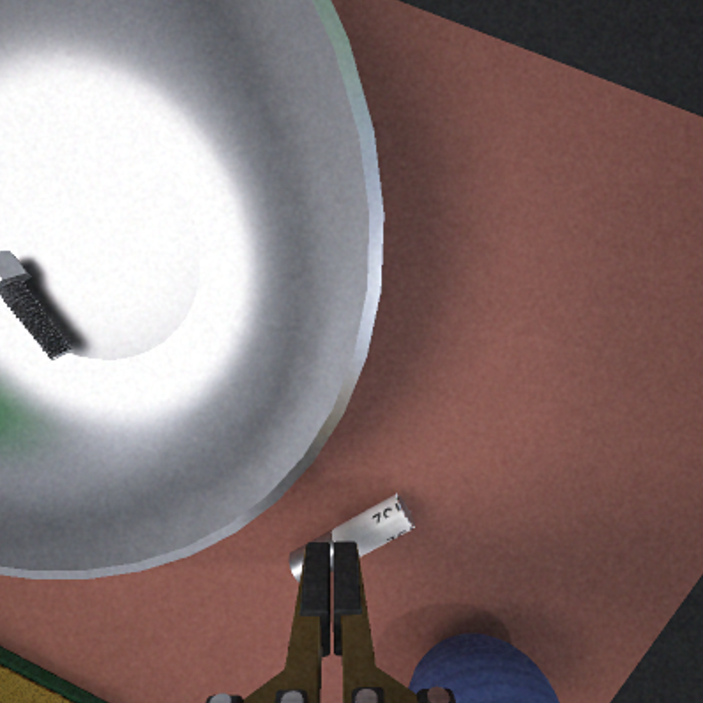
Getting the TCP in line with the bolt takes 9 centimetres to the left and 9 centimetres up.
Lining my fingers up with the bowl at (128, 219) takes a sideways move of 6 centimetres to the left.
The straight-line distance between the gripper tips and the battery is 2 centimetres.
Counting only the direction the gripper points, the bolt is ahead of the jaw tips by 1 centimetre.
